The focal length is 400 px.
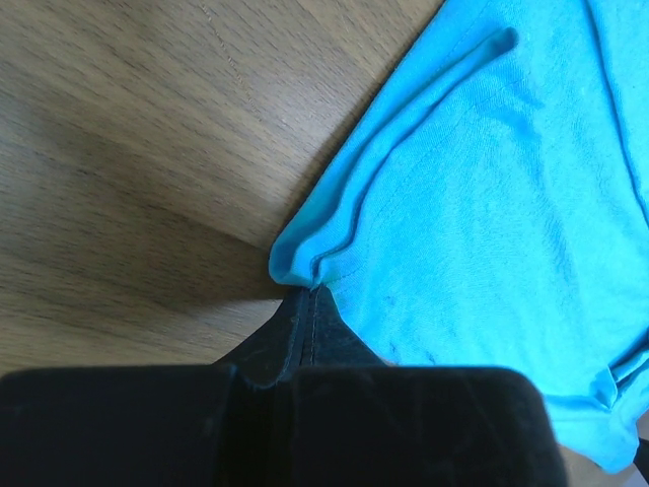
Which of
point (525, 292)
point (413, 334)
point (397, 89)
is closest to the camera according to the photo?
point (397, 89)

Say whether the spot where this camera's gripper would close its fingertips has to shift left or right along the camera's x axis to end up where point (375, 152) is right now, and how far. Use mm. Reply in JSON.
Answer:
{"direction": "right", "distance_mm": 22}

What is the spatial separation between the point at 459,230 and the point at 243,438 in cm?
15.1

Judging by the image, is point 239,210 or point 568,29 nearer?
point 239,210

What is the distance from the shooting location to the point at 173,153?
109 millimetres

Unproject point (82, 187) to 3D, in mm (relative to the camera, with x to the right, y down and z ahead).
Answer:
(-64, -16, 103)

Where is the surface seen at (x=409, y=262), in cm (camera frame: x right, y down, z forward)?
(3.5, 0.6, 17.1)

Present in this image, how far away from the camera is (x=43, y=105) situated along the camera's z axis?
91 mm

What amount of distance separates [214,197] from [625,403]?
46.2 cm

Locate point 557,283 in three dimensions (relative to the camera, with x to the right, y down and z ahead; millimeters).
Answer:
(138, 21, 236)

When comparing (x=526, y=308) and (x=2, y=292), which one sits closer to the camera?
(x=2, y=292)

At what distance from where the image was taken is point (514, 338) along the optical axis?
0.24 metres

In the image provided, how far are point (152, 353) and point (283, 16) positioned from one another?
4.49 inches

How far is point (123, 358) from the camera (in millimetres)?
132

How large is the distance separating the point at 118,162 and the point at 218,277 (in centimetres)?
4.8

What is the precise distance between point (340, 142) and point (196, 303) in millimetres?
73

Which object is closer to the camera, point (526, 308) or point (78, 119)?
point (78, 119)

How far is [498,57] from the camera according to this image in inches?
5.39

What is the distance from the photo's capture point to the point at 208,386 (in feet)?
0.11

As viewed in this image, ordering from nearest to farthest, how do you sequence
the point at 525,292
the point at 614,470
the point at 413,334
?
1. the point at 413,334
2. the point at 525,292
3. the point at 614,470

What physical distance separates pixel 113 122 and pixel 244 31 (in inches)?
1.61

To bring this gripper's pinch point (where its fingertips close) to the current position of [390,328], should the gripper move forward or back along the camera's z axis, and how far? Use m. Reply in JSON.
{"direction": "forward", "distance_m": 0.035}

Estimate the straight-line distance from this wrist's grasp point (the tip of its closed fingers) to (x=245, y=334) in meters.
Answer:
0.03

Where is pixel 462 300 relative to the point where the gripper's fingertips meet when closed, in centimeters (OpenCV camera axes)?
(7.5, 1.0, 5.2)

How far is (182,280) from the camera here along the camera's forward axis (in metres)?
0.13

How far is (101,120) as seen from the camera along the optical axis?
0.10 metres

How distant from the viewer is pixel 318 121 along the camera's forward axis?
12.4cm
